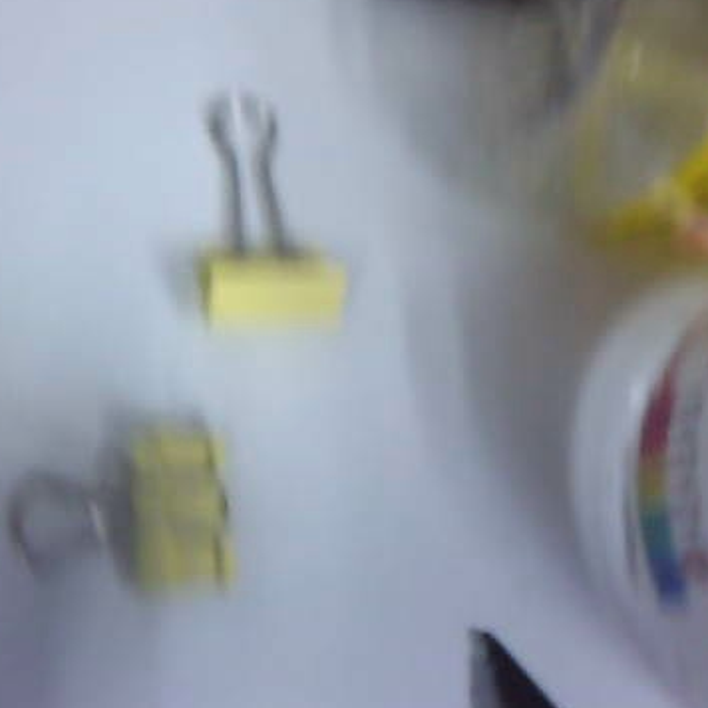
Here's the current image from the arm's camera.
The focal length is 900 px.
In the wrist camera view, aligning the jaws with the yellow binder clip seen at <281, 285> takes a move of 0.4cm right and 0.2cm up.
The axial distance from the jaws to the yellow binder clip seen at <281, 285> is 8.2cm.
